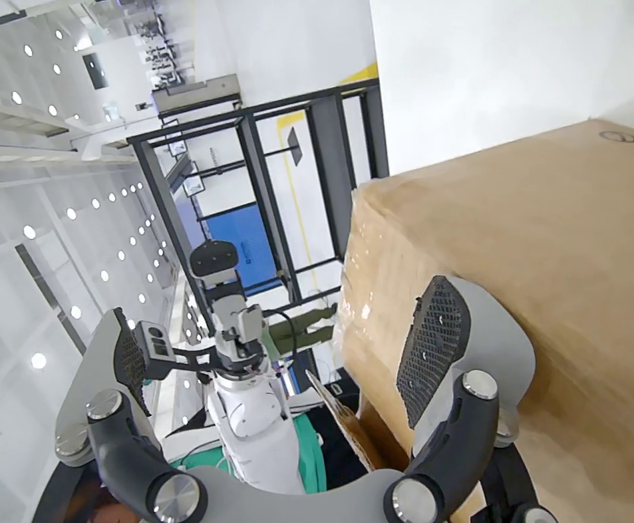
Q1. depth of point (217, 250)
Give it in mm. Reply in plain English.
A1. Along the camera's viewing axis, point (217, 250) is 368 mm out.

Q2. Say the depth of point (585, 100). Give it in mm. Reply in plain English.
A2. Measured from the camera, point (585, 100) is 183 mm away.

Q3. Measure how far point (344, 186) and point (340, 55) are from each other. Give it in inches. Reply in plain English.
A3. Between point (344, 186) and point (340, 55), the distance is 35.9 in.

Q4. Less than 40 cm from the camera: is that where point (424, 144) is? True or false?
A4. true

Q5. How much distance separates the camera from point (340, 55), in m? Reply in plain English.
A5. Looking through the camera, point (340, 55) is about 1.760 m away.

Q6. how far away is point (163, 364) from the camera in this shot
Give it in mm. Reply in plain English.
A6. Point (163, 364) has a depth from the camera of 328 mm.

